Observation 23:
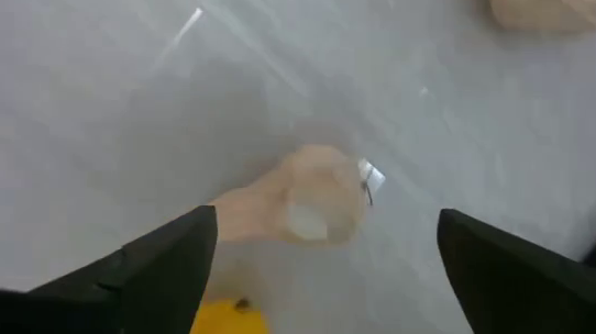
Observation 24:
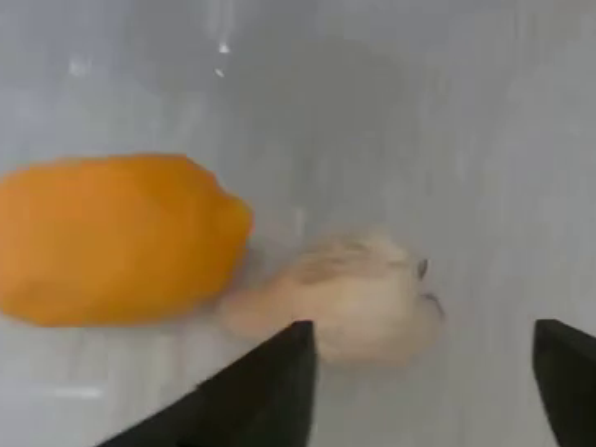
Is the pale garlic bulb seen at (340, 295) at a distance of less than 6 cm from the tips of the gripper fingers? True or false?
true

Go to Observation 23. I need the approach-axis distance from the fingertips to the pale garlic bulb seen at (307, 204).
2.2 cm

